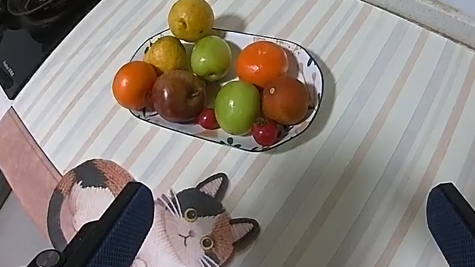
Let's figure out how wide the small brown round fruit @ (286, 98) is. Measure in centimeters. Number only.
5.2
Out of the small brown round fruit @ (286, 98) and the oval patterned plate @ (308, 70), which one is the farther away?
oval patterned plate
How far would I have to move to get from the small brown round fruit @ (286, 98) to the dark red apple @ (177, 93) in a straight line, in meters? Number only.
0.127
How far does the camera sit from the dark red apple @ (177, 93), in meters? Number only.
0.388
